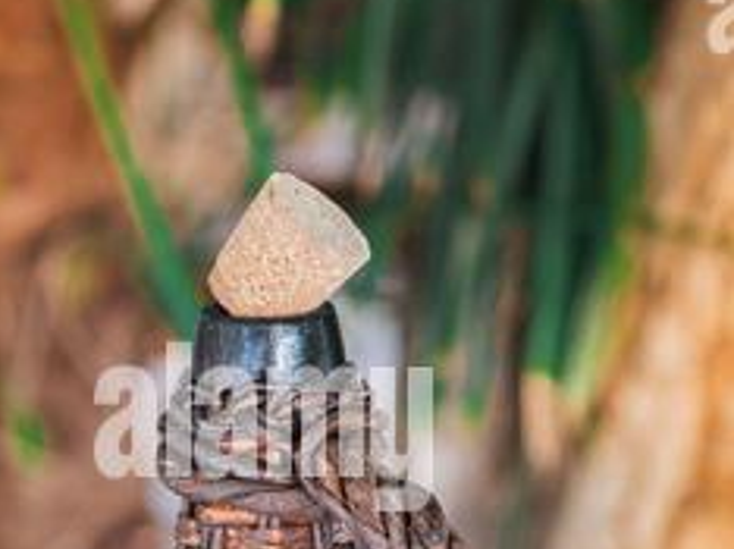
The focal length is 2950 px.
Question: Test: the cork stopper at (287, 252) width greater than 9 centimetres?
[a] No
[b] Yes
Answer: a

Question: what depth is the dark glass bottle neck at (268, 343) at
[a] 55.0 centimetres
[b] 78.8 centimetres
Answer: b

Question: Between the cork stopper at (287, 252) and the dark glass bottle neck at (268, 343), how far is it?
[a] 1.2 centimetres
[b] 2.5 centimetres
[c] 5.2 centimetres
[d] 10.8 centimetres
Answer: b

